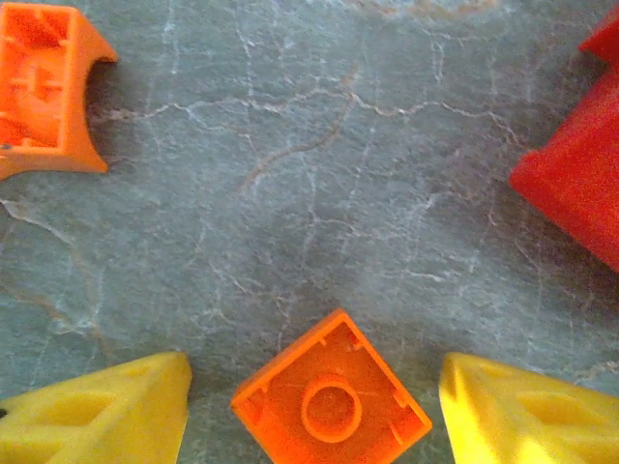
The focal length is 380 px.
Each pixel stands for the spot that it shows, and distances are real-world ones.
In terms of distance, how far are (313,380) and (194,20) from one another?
0.314 feet

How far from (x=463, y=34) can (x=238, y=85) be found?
6.2 cm

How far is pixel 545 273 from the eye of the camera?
99mm

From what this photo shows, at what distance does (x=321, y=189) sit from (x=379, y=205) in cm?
1.6

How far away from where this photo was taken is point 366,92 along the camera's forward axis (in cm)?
10.0

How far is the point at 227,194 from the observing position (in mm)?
96

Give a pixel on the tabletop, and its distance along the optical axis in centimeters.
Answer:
(319, 184), 9.8 centimeters

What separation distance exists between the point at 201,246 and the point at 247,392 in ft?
0.121

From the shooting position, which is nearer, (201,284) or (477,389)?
(477,389)

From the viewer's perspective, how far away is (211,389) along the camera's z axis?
93 mm

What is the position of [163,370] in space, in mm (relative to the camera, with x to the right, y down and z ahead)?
(-32, 30, 79)

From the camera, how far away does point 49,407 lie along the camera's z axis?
0.066m

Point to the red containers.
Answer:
[580,184]

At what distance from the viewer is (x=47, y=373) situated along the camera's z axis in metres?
0.092

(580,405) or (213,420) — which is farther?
(213,420)

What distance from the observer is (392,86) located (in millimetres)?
100

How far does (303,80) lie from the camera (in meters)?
0.099

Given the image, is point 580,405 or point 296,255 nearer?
point 580,405

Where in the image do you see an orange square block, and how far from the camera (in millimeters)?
(332, 401), 89 millimeters

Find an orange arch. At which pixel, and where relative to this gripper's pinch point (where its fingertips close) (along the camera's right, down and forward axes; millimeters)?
(44, 87), offset (-58, -66, -13)

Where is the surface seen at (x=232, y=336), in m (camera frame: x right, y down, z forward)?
(-0.020, 0.027, 0.094)
